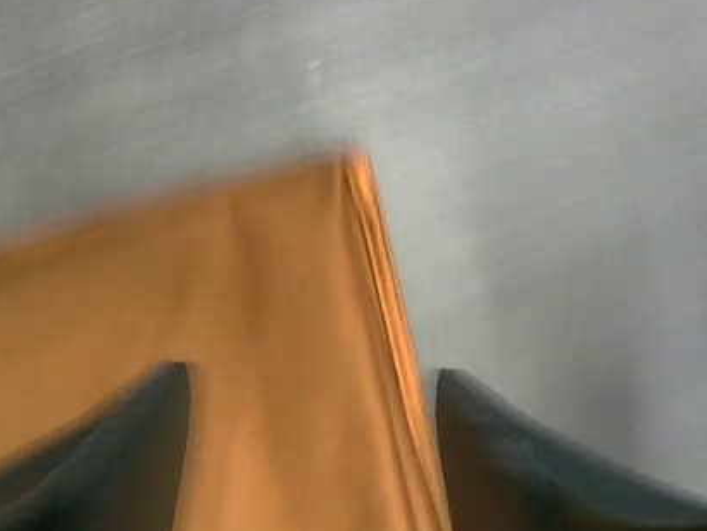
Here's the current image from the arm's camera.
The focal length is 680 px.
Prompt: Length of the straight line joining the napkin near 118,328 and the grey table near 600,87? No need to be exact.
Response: Around 18 centimeters.

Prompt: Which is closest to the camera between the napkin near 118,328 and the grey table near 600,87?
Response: The napkin.

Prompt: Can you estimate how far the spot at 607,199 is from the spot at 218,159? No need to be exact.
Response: Estimated: 14 centimeters.

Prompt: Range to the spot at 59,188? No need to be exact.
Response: Around 19 centimeters.

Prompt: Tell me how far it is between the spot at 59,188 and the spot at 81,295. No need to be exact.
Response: Somewhere around 3 centimeters.

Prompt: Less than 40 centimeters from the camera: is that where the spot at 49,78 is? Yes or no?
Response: Yes

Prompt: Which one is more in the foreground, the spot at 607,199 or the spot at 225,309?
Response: That's the spot at 225,309.

